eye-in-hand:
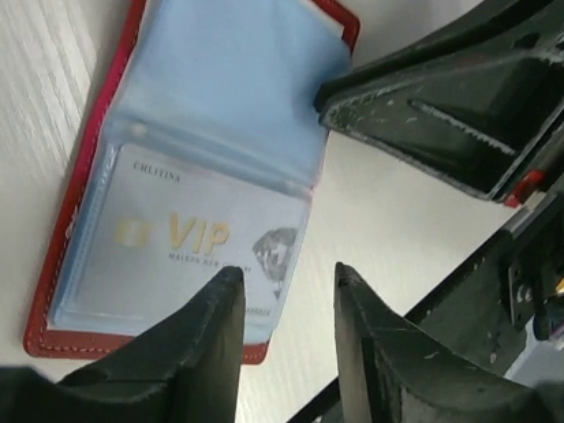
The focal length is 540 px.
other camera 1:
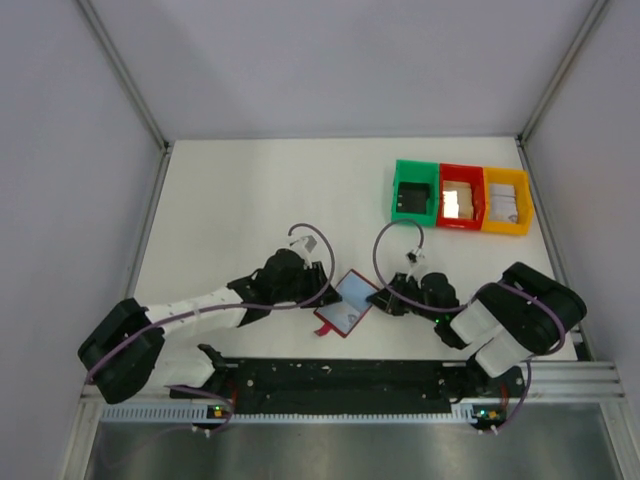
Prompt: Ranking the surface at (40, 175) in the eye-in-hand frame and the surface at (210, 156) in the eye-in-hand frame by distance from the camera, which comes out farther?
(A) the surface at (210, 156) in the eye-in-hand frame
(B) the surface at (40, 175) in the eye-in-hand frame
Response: (A) the surface at (210, 156) in the eye-in-hand frame

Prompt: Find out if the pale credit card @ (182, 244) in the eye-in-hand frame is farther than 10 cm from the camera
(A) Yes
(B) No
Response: (A) Yes

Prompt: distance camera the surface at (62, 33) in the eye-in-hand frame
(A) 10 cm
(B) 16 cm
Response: (B) 16 cm

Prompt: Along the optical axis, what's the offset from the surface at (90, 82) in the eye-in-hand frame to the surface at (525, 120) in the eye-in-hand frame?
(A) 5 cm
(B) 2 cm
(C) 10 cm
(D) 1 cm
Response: (A) 5 cm

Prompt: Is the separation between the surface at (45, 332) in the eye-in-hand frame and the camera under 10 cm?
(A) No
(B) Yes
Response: (A) No

